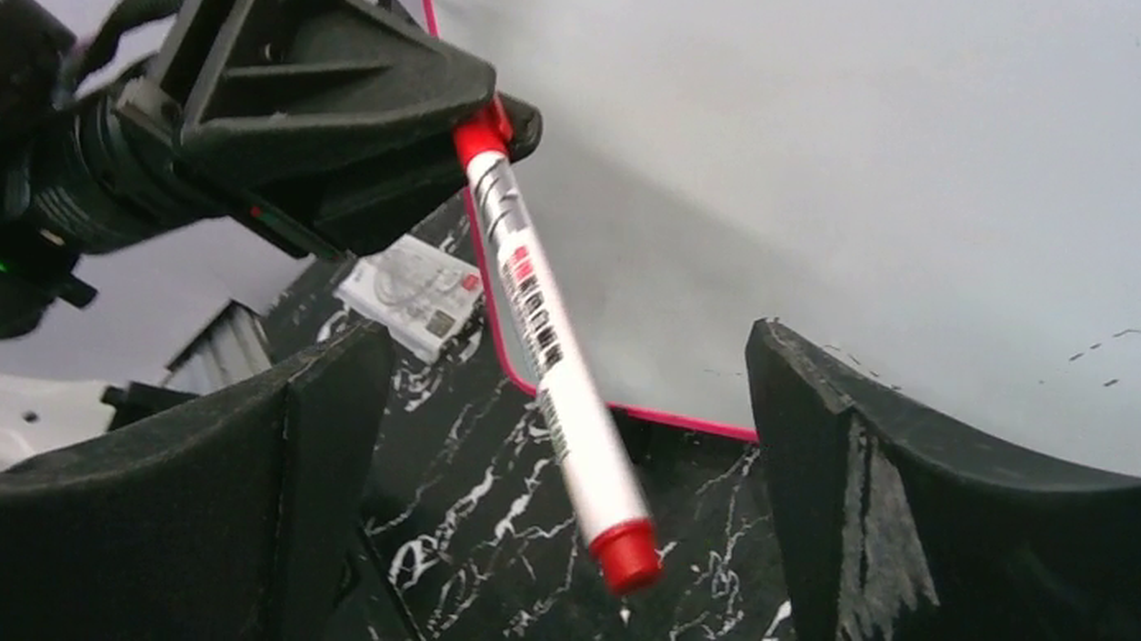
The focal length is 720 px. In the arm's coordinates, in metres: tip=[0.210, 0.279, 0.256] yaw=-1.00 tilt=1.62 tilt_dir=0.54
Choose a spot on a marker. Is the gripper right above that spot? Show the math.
Marker: at (604, 492)
Going straight down, the gripper lands at: (565, 338)
Offset right in the picture ≈ 0.014 m
Offset up in the picture ≈ -0.041 m
Picture right, in the arm's axes = (cos(yaw), sin(yaw)) = (cos(-1.00), sin(-1.00)) = (0.540, -0.841)
Picture up, in the arm's axes = (-sin(yaw), cos(yaw)) = (0.841, 0.540)
Move = offset right · picture right + offset up · picture up = 0.014 · (0.540, -0.841) + (-0.041) · (0.841, 0.540) = (-0.027, -0.034) m
Goal = tip + move = (0.210, 0.279) + (-0.027, -0.034) = (0.183, 0.245) m
Distance to move = √((-0.027)² + (-0.034)²) = 0.043 m
Lined up (within 0.02 m)? 0.043 ≥ 0.02, so no
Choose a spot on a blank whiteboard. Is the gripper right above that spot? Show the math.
Blank whiteboard: at (908, 74)
Going straight down, the gripper lands at: (565, 338)
Offset right in the picture ≈ 0.094 m
Offset up in the picture ≈ 0.125 m
Picture right, in the arm's axes = (cos(yaw), sin(yaw)) = (cos(-1.00), sin(-1.00)) = (0.540, -0.841)
Picture up, in the arm's axes = (-sin(yaw), cos(yaw)) = (0.841, 0.540)
Move = offset right · picture right + offset up · picture up = 0.094 · (0.540, -0.841) + 0.125 · (0.841, 0.540) = (0.156, -0.012) m
Goal = tip + move = (0.210, 0.279) + (0.156, -0.012) = (0.366, 0.267) m
Distance to move = √(0.156² + (-0.012)²) = 0.156 m
Lined up (within 0.02 m)? 0.156 ≥ 0.02, so no
